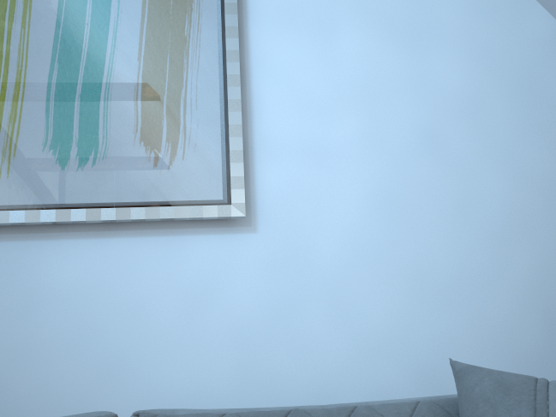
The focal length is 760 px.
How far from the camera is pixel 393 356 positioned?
1971 millimetres

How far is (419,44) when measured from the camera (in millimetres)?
2198

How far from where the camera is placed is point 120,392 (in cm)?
189

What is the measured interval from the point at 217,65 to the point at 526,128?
91 centimetres

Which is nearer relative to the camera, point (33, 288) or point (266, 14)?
point (33, 288)

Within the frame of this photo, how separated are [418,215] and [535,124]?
0.46 meters

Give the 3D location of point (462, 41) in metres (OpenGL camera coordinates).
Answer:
(0.55, 0.50, -2.21)

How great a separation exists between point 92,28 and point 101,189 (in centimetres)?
45

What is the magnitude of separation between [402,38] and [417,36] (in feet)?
0.16

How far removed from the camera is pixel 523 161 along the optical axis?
7.02 ft

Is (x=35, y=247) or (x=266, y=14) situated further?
(x=266, y=14)

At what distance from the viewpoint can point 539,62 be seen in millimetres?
2221

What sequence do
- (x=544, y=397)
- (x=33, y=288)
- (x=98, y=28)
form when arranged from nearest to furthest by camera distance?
(x=544, y=397), (x=33, y=288), (x=98, y=28)

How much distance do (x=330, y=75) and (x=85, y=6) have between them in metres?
0.69

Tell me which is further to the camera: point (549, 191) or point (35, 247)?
point (549, 191)

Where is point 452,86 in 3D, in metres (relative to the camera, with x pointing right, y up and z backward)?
(0.51, 0.36, -2.18)

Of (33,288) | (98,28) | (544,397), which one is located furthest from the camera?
(98,28)

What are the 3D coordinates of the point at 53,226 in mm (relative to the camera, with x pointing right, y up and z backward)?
(-564, -45, -1975)

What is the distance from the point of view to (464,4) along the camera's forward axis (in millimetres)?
2246

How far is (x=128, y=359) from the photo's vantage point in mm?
1913

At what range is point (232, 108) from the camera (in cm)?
206

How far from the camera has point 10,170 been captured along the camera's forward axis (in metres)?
1.97

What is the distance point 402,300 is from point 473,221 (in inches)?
12.1
